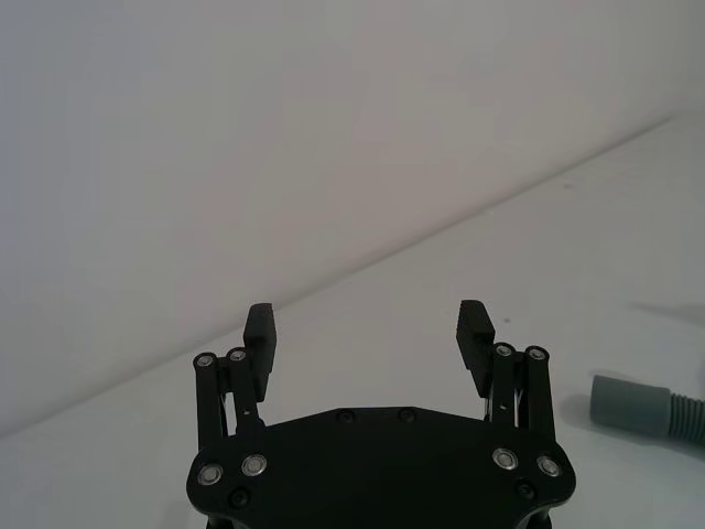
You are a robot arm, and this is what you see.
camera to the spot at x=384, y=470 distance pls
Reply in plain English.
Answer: 0.09 meters from the camera.
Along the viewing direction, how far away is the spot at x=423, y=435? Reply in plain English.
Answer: About 0.10 meters from the camera.
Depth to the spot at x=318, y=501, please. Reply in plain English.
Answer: 0.09 meters or so.
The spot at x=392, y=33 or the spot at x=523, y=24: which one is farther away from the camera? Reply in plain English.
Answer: The spot at x=523, y=24 is the farther one.
